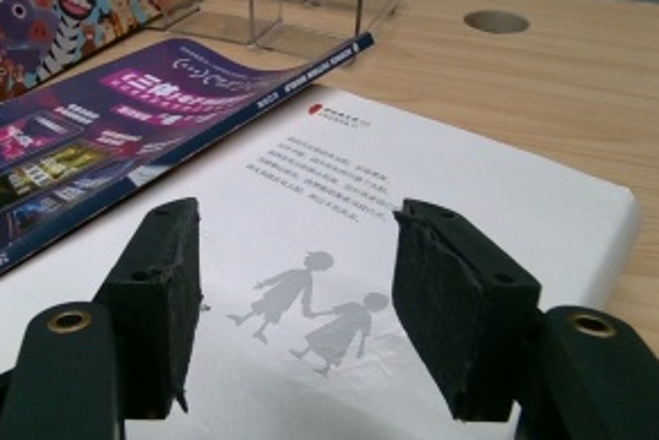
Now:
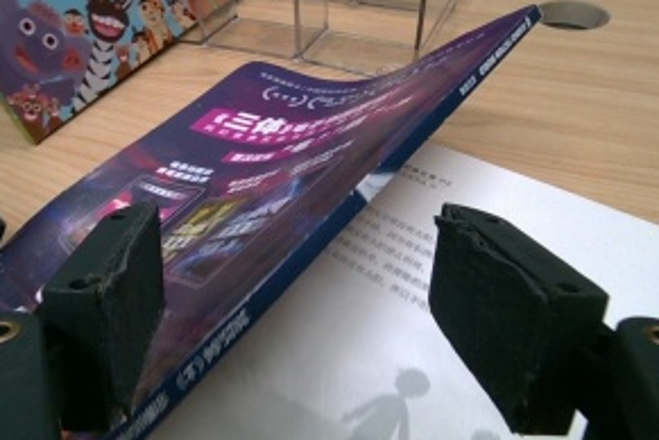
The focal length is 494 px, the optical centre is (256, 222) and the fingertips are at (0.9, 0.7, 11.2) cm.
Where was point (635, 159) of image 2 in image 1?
[541, 129]
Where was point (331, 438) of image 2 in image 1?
[244, 300]
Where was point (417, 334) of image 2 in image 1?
[328, 228]
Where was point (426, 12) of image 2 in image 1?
[363, 15]
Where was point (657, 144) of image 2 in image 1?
[557, 119]
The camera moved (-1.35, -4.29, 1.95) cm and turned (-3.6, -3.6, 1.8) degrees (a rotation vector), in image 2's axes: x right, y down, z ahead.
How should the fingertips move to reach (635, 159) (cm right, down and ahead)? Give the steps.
Same point in image 1: (541, 129)
Lens distortion: small
With the camera's turn undone = (541, 129) rotated by (3.6, 3.6, -1.8) degrees = (585, 82)
Shift in y = 82 - 159 = -77 px
Pixels from centre = 82 - 222 = -140 px
Depth = (focal length * move down - pixels from centre * move ahead) / shift = (494 * (-4.29) - (-140) * 1.95) / (-77) = (-2119.26 - (-273)) / (-77) = -1846.26 / (-77) = 24.0 cm
Right of the camera ~ 18.6 cm
Down from the camera ~ -3.1 cm
From the fingertips = (right, down, depth) - fingertips = (18.6, -3.1, 24.0) - (0.9, 0.7, 11.2) = (17.7, -3.8, 12.8) cm
Between the fingers? no
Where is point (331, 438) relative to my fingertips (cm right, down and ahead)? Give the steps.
Same point in image 1: (244, 300)
Lens distortion: small
With the camera's turn undone = (244, 300) rotated by (3.6, 3.6, -1.8) degrees = (277, 268)
Shift in y = 268 - 438 = -170 px
Pixels from centre = 268 - 222 = 46 px
Depth = (focal length * move down - pixels from centre * move ahead) / shift = (494 * (-4.29) - 46 * 1.95) / (-170) = (-2119.26 - 89.7) / (-170) = -2208.96 / (-170) = 13.0 cm
Right of the camera = (x - centre x) * depth / focal length = (331 - 256) * 13.0 / 494 = 2.0 cm
Down from the camera = (y - centre y) * depth / focal length = (438 - 222) * 13.0 / 494 = 5.7 cm
From the fingertips = (right, down, depth) - fingertips = (2.0, 5.7, 13.0) - (0.9, 0.7, 11.2) = (1.1, 5.0, 1.8) cm
Between the fingers? no
